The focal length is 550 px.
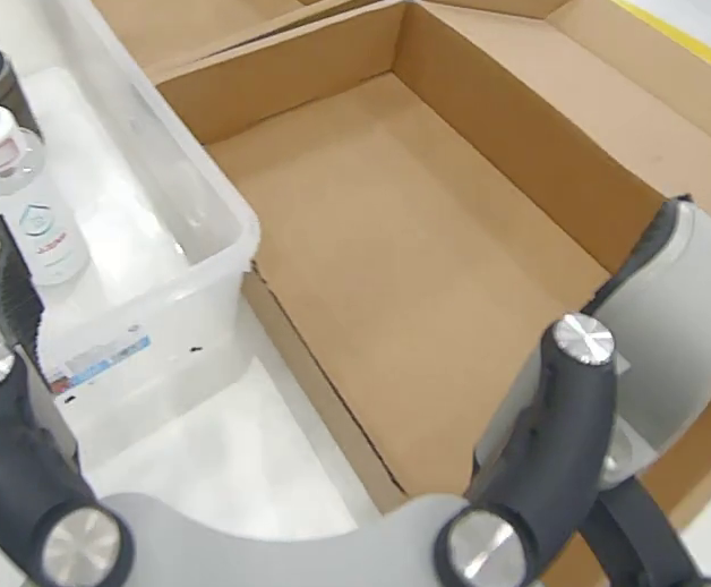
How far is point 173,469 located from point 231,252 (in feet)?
0.39

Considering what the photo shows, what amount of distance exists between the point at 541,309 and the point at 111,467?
25.4cm

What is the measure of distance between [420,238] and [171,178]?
0.534 feet

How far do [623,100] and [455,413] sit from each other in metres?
0.29

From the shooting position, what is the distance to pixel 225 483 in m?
0.28

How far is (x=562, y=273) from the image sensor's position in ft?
1.18

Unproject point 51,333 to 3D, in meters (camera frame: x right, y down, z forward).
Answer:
(-0.171, 0.024, 0.298)

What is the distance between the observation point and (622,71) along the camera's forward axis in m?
0.48

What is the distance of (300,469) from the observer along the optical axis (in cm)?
28.5

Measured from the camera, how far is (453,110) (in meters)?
0.40

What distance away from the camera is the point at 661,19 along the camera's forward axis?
5.617 feet

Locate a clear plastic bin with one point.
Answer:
(214, 205)

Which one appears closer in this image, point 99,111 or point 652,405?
point 652,405

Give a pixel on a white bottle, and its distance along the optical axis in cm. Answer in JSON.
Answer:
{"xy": [13, 181], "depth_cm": 23.1}

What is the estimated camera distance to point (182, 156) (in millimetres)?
250

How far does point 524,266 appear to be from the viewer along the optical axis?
35.9 cm

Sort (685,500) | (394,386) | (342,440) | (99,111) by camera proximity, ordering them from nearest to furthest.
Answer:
(685,500), (342,440), (394,386), (99,111)

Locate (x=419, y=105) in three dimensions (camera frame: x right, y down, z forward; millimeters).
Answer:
(50, -148, 418)

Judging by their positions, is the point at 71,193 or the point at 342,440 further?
the point at 71,193
